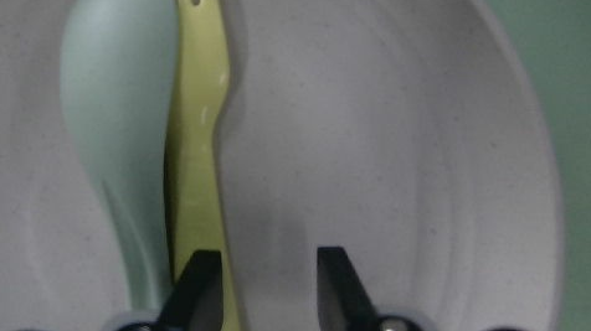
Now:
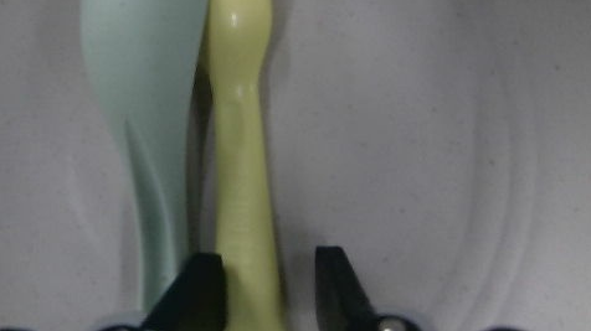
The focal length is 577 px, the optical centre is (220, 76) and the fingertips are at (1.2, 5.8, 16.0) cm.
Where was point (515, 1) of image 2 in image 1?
[457, 76]
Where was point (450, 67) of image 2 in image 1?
[395, 136]
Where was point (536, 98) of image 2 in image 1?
[475, 172]
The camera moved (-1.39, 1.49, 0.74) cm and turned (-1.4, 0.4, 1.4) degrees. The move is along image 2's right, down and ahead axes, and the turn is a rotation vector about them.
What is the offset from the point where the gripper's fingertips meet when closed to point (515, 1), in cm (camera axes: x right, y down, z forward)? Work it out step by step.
Match in image 1: (457, 76)
Lens distortion: small
With the camera's turn undone = (457, 76) rotated by (1.4, -0.4, -1.4) degrees = (452, 56)
Parallax in x = 452 - 515 = -63 px
Pixels from centre = 452 - 220 = 232 px
Depth = (focal length * move right - pixels from centre * move ahead) / parallax = (577 * (-1.39) - 232 * 0.74) / (-63) = (-802.03 - 171.68) / (-63) = -973.71 / (-63) = 15.5 cm
Right of the camera = (x - centre x) * depth / focal length = (515 - 220) * 15.5 / 577 = 7.9 cm
Down from the camera = (y - centre y) * depth / focal length = (1 - 76) * 15.5 / 577 = -2.0 cm
From the fingertips = (right, down, depth) - fingertips = (7.9, -2.0, 15.5) - (1.2, 5.8, 16.0) = (6.7, -7.8, -0.5) cm
Between the fingers? no
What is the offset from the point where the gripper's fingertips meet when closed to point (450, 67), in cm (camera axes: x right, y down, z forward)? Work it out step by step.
Match in image 1: (395, 136)
Lens distortion: small
With the camera's turn undone = (395, 136) rotated by (1.4, -0.4, -1.4) degrees = (391, 117)
Parallax in x = 391 - 450 = -59 px
Pixels from centre = 391 - 220 = 171 px
Depth = (focal length * move right - pixels from centre * move ahead) / parallax = (577 * (-1.39) - 171 * 0.74) / (-59) = (-802.03 - 126.54) / (-59) = -928.57 / (-59) = 15.7 cm
Right of the camera = (x - centre x) * depth / focal length = (450 - 220) * 15.7 / 577 = 6.3 cm
Down from the camera = (y - centre y) * depth / focal length = (67 - 76) * 15.7 / 577 = -0.2 cm
From the fingertips = (right, down, depth) - fingertips = (6.3, -0.2, 15.7) - (1.2, 5.8, 16.0) = (5.1, -6.0, -0.3) cm
Between the fingers? no
